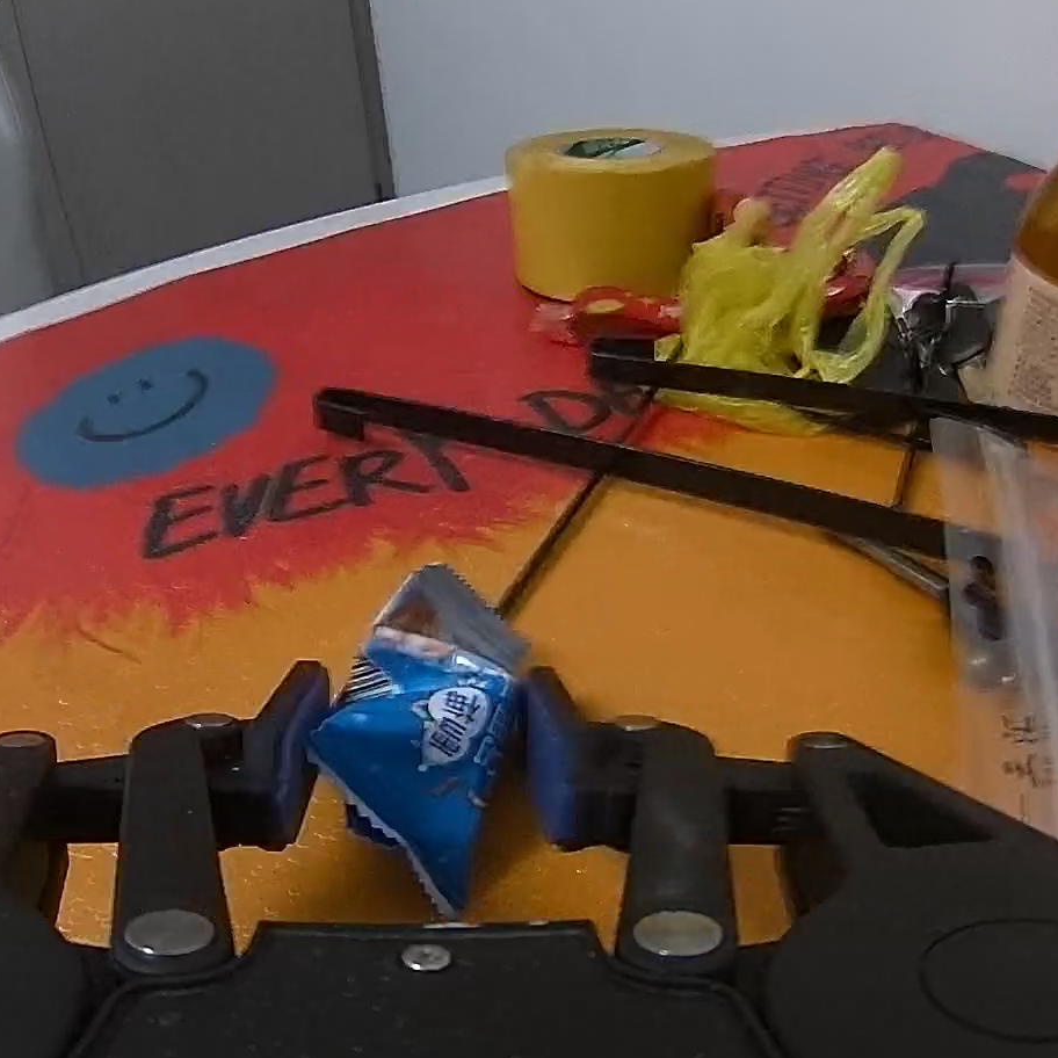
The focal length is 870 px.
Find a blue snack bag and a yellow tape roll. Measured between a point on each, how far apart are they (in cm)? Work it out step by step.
Blue snack bag: at (411, 744), depth ≈ 12.1 cm
Yellow tape roll: at (604, 204), depth ≈ 28.8 cm
Gap in the image plane ≈ 14.8 cm
Depth gap = 28.8 − 12.1 = 16.7 cm
Distance = √(gap in the image plane² + depth gap²) = √(14.8² + 16.7²) = 22.3 cm
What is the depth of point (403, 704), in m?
0.125
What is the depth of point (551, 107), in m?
1.110
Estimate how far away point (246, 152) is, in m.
1.742
